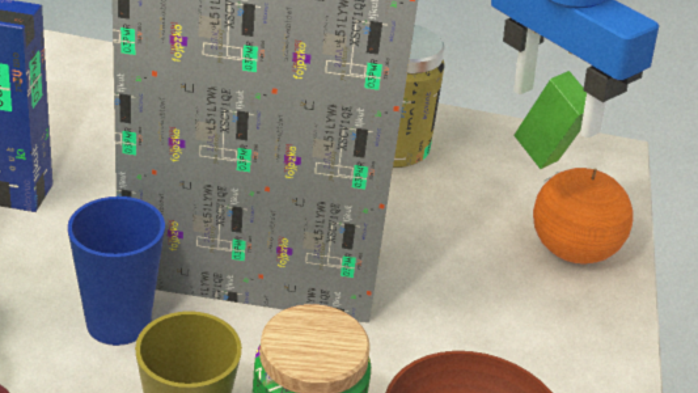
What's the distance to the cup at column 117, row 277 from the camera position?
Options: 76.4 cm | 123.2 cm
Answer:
76.4 cm
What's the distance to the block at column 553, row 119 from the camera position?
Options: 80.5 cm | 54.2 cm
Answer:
80.5 cm
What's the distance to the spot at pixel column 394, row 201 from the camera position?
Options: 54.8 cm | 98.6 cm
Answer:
98.6 cm
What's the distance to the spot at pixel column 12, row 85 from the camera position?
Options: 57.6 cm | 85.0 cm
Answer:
85.0 cm
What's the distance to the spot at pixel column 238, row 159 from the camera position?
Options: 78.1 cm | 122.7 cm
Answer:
78.1 cm
